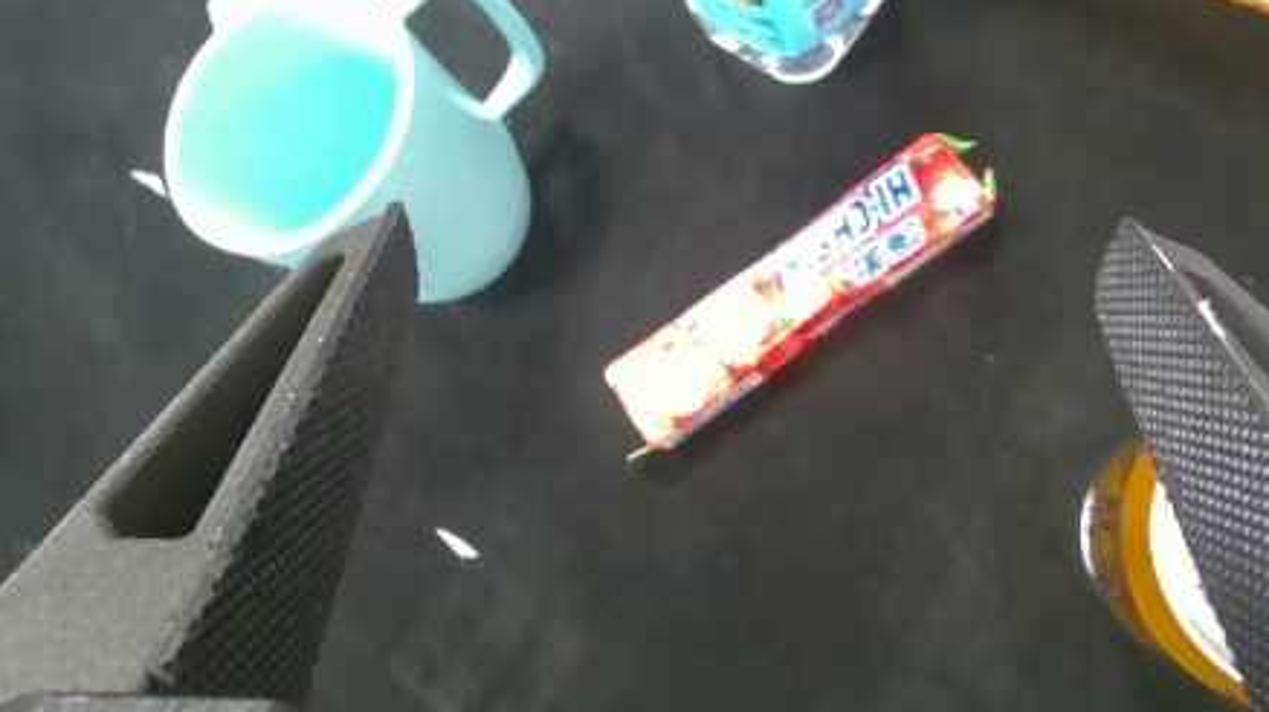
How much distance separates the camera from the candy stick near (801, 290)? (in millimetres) Its depth is about 284 millimetres.
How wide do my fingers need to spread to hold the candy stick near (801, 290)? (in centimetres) Somewhere near 3.0 centimetres.
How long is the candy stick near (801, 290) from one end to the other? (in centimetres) About 12.8 centimetres, I think.
